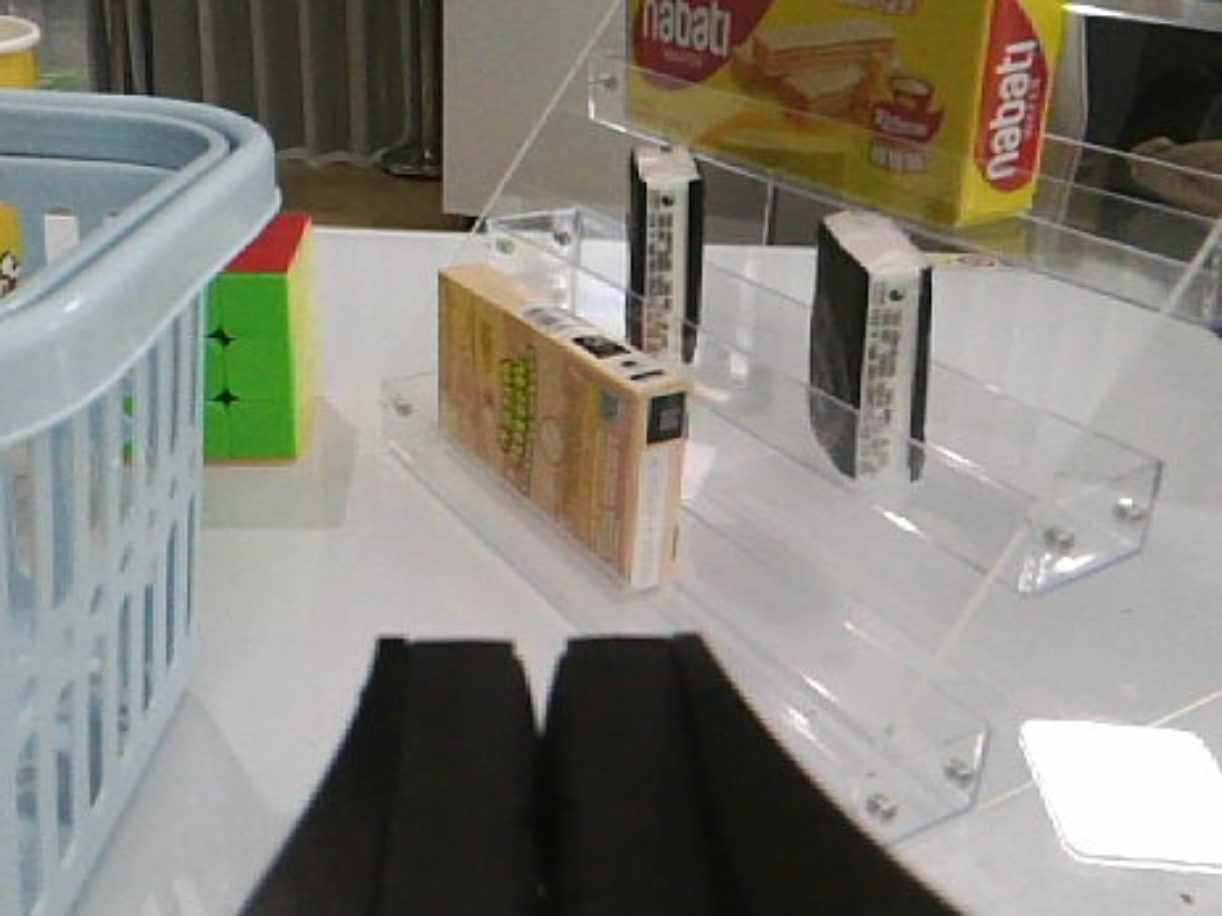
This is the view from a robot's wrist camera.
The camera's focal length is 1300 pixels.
<question>Looking at the picture, what's the actual width of the tissue?</question>
<answer>39 mm</answer>
<question>Of the colour cube and the yellow nabati box, which has the smaller depth?</question>
<answer>the yellow nabati box</answer>
<question>Longest side of the tissue — how long?</question>
<answer>83 mm</answer>
<question>If you measured straight from the colour cube at (265, 336) to the yellow nabati box at (840, 32) with a ruler, what would you get?</question>
<answer>262 mm</answer>
<question>Between the tissue and the tan carton, which is nearer the lens?</question>
<answer>the tissue</answer>
